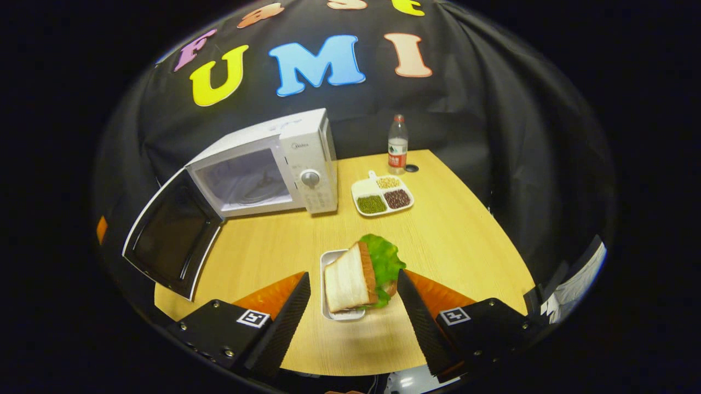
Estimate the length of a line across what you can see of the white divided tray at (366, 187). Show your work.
Actual size ≈ 15.7 cm
Opposite edges: (353, 198), (405, 185)
Size in the image = sqrt((405 - 353)^2 + (198 - 185)^2) = 54 px
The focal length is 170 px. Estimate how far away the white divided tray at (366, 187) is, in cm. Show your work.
Distance from the camera = focal length * actual size / size in the image = 170 * 15.7 / 54 = 49.4 cm
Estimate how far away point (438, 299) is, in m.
0.086
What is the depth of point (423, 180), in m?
0.524
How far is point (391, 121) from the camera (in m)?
0.610
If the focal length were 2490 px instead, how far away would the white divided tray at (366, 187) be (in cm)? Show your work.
Distance from the camera = focal length * actual size / size in the image = 2490 * 15.7 / 54 = 723.9 cm
